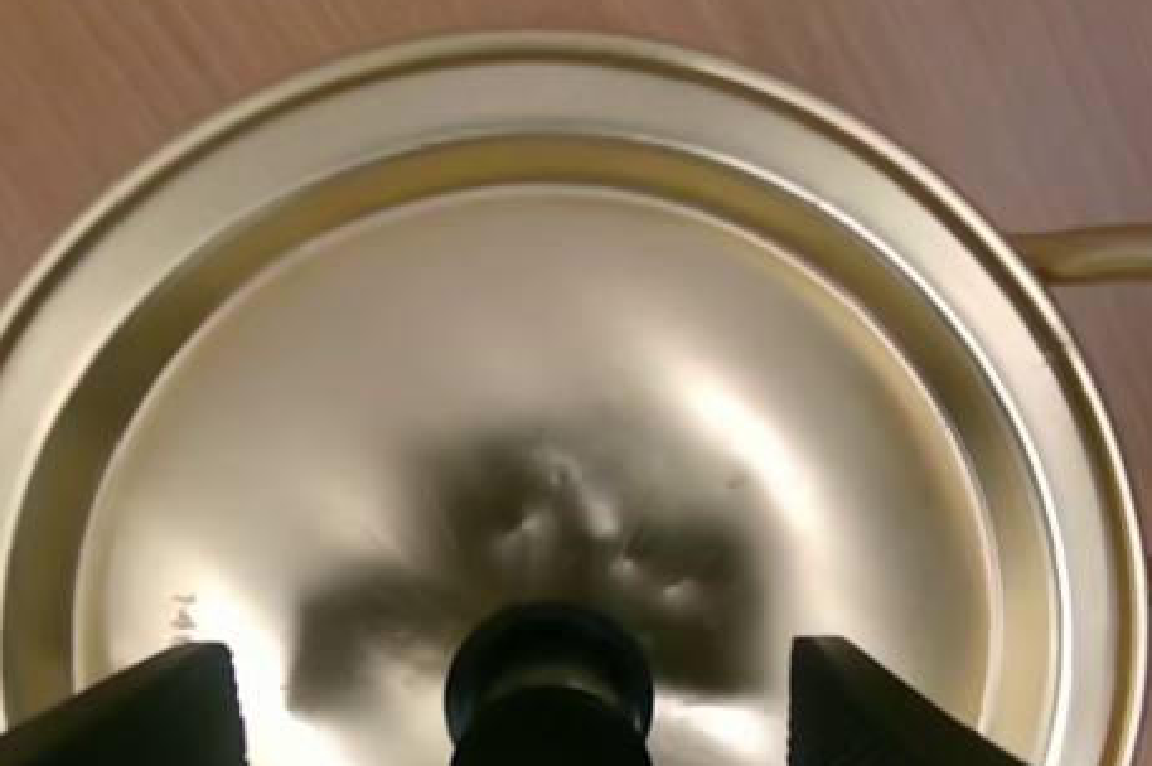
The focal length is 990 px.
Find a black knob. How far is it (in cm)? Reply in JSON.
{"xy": [548, 686], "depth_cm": 11.4}
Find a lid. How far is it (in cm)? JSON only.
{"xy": [477, 328], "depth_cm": 13.4}
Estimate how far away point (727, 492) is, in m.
0.136
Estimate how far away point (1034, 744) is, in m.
0.140
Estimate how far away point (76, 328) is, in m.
0.129
